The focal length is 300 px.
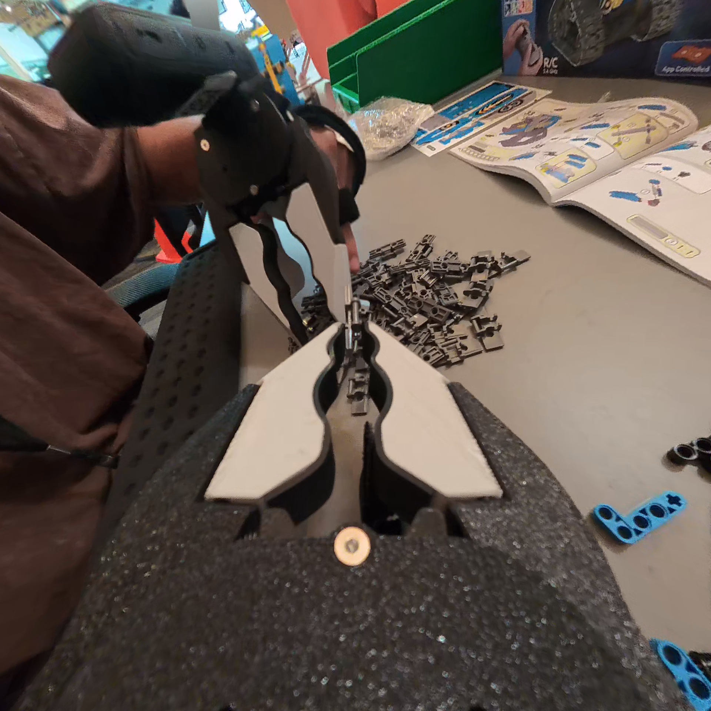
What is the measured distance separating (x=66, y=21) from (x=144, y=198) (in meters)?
5.534

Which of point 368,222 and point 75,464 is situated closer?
point 75,464

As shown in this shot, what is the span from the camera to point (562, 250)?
227 millimetres

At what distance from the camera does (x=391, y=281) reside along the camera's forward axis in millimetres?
263

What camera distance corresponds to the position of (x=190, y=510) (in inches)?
2.39

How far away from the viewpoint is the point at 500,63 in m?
0.480

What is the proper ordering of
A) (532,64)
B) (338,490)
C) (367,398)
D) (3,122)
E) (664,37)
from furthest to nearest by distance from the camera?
(532,64)
(664,37)
(3,122)
(367,398)
(338,490)

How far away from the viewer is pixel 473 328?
0.213 m

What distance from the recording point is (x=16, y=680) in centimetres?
20.4

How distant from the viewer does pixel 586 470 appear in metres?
0.144

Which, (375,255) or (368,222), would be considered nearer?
(375,255)

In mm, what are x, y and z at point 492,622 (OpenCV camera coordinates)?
(20, 38, 43)

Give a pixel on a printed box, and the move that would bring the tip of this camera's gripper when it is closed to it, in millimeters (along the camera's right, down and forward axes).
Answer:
[615, 34], offset (278, -327, 166)

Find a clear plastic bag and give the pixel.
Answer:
(388, 123)

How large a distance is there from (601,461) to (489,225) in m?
0.213

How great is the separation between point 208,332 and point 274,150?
0.178 m

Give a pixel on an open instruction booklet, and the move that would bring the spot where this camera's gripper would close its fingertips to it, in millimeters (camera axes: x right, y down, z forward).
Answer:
(577, 154), offset (193, -159, 106)

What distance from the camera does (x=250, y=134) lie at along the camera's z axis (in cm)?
18.1

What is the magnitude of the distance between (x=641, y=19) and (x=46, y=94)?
0.567 metres

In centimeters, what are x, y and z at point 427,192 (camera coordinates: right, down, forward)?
(8.2, -18.7, 34.3)

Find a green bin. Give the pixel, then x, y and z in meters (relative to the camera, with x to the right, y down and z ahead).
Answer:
(404, 57), at (0.071, -0.434, 0.435)
